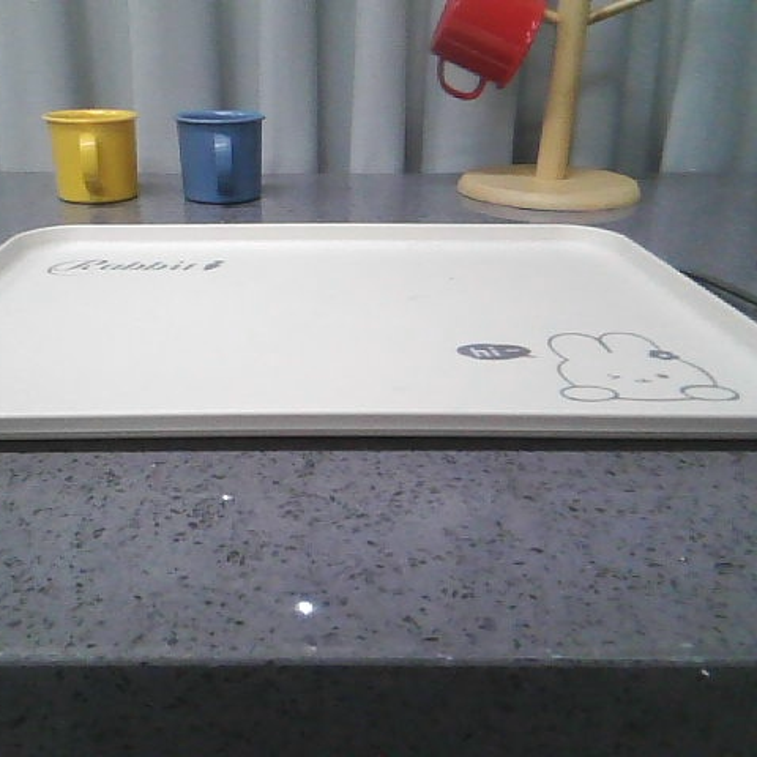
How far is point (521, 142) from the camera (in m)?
0.823
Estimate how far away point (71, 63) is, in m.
0.756
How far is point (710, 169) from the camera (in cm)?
78.0
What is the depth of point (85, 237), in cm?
50.3
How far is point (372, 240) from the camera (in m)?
0.503
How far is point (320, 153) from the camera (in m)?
0.822
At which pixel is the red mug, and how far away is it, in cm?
(494, 38), 60.5 cm
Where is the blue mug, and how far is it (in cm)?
(221, 149), 60.5 cm
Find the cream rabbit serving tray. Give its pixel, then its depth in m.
(694, 358), 0.343 m
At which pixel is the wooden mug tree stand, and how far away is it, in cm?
(554, 185), 66.3 cm
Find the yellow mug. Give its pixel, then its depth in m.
(93, 150), 0.605 m
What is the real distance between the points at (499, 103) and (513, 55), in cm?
14.1
